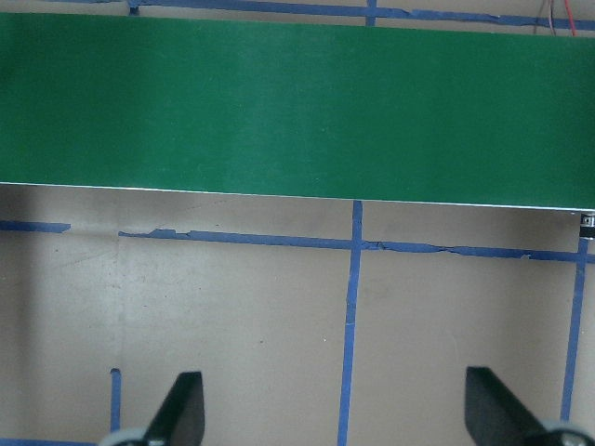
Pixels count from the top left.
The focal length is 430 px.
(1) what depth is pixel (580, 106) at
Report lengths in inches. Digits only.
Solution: 14.7
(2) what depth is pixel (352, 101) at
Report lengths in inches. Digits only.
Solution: 14.9
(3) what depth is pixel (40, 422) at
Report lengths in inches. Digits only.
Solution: 18.6
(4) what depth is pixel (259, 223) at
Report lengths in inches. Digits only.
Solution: 17.8
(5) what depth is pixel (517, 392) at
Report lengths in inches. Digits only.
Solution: 18.2
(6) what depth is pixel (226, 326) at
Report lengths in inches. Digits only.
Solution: 18.2
